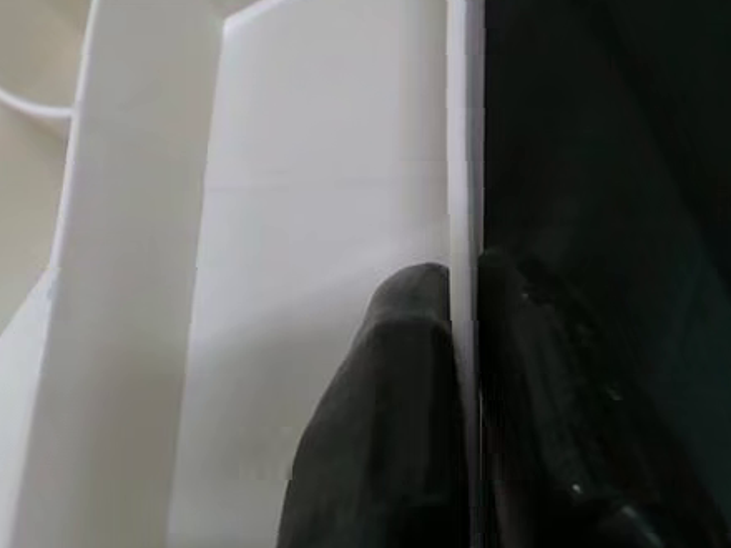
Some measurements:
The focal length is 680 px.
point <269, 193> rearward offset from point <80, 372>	0.032 m
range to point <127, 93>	0.134 m
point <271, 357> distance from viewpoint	0.129 m
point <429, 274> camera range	0.080 m
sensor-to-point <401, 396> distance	0.063 m
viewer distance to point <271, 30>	0.159 m
